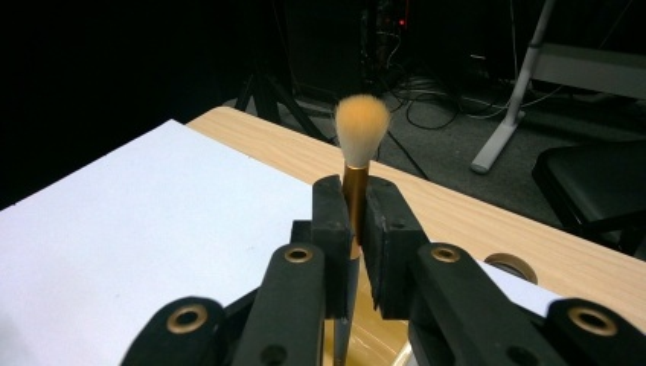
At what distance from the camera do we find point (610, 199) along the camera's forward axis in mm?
620

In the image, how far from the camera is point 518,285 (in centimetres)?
28.8

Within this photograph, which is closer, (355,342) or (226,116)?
(355,342)

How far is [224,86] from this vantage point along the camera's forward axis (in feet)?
4.640

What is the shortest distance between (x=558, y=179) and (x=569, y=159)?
0.065 m

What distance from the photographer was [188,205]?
1.346 ft

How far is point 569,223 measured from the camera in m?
0.639

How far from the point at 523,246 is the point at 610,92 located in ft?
4.117

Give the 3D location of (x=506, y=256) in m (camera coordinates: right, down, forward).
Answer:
(0.190, 0.077, 0.339)

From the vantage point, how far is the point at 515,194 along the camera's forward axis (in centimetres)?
120.6

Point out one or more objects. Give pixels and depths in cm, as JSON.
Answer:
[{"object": "makeup brush", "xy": [358, 163], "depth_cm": 9.0}]

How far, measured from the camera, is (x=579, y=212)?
24.47 inches

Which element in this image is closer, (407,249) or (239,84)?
(407,249)

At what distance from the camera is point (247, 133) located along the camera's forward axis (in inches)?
21.76

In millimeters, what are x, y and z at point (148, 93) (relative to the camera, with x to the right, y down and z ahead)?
(-591, -301, 1121)

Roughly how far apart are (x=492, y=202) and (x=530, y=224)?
2.993 feet

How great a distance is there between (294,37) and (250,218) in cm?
133.2

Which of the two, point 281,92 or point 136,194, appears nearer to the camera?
point 136,194
